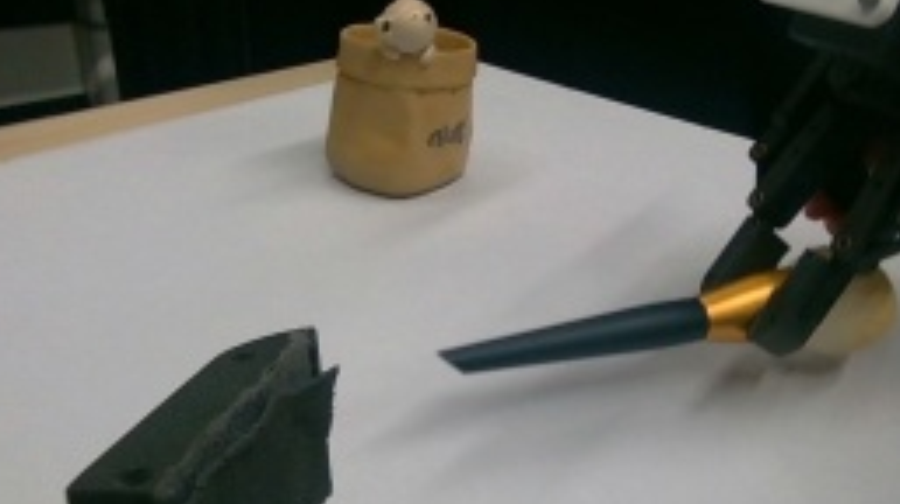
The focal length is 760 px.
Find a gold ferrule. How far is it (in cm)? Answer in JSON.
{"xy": [733, 302], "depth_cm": 28.3}
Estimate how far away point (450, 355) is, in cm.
25.0
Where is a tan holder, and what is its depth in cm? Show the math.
Pixel: (397, 145)
Endpoints: (335, 107), (472, 114)
Span in pixels = √((472 - 335)² + (114 - 107)²) = 137 px
Actual span ≈ 7.3 cm
Distance from the camera = focal length · actual span / span in pixels = 760 · 7.3 / 137 = 40.5 cm
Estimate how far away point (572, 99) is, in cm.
61.9
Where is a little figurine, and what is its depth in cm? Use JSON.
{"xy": [407, 19], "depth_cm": 36.8}
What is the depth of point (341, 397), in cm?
27.2
